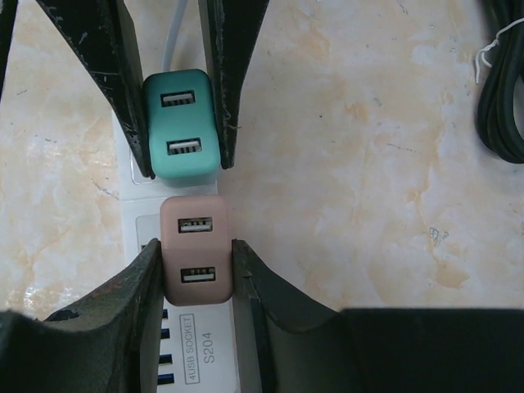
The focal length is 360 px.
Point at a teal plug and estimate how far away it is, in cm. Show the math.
Pixel: (183, 138)
Endpoints: (149, 132), (214, 124)
Size in pixels = sqrt((214 - 149)**2 + (132 - 124)**2) = 65 px
Real size ~ 2.4 cm
Distance from the camera = focal length * real size / size in pixels = 360 * 2.4 / 65 = 13.3 cm
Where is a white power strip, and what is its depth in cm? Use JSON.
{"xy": [197, 360], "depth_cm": 17.8}
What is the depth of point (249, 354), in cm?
8.5
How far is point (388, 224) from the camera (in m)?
0.209
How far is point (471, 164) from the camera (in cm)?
21.3
